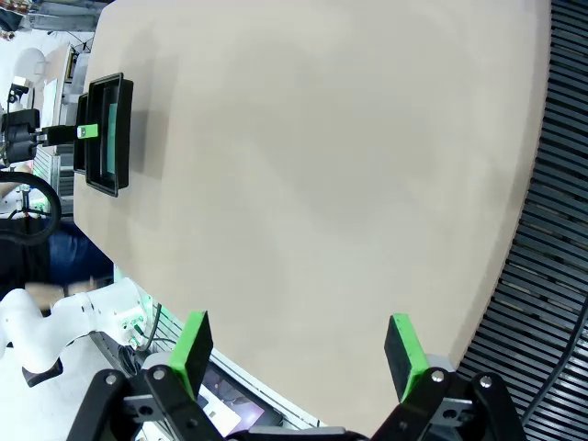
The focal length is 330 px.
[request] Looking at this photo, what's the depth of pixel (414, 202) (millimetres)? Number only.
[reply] 272
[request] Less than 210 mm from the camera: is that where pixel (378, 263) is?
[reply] no
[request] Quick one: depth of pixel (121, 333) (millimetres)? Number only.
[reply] 791
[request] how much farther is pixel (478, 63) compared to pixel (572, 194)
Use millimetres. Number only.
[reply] 44
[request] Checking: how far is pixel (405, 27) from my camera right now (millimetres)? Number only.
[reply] 250
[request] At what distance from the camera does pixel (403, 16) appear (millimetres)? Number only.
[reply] 249
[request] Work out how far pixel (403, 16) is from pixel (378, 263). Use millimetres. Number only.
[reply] 235
